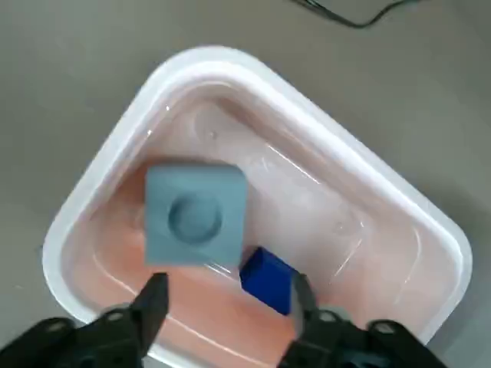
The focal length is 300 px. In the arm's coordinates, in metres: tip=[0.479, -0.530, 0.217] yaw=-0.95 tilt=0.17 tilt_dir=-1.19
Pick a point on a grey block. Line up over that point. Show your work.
Grey block: at (196, 215)
Where the gripper would land: (216, 211)
Offset right in the image ≈ -0.022 m
Offset up in the image ≈ -0.004 m
Image right, in the arm's axes = (cos(yaw), sin(yaw)) = (cos(-0.95), sin(-0.95)) = (0.582, -0.813)
Image up, in the arm's axes = (-sin(yaw), cos(yaw)) = (0.813, 0.582)
Move = offset right × image right + offset up × image up = -0.022 × (0.582, -0.813) + (-0.004) × (0.813, 0.582) = (-0.016, 0.016) m
Target = tip + move = (0.479, -0.530) + (-0.016, 0.016) = (0.463, -0.514) m
Distance to move = √((-0.016)² + 0.016²) = 0.023 m
Lined up before moving (within 0.02 m)? 0.023 ≥ 0.02, so no
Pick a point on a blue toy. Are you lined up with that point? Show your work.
Blue toy: at (268, 280)
Where the gripper would land: (216, 211)
Offset right in the image ≈ 0.062 m
Offset up in the image ≈ -0.094 m
Image right, in the arm's axes = (cos(yaw), sin(yaw)) = (cos(-0.95), sin(-0.95)) = (0.582, -0.813)
Image up, in the arm's axes = (-sin(yaw), cos(yaw)) = (0.813, 0.582)
Move = offset right × image right + offset up × image up = 0.062 × (0.582, -0.813) + (-0.094) × (0.813, 0.582) = (-0.040, -0.105) m
Target = tip + move = (0.479, -0.530) + (-0.040, -0.105) = (0.439, -0.635) m
Distance to move = √((-0.040)² + (-0.105)²) = 0.112 m
Lined up (within 0.02 m)? 0.112 ≥ 0.02, so no
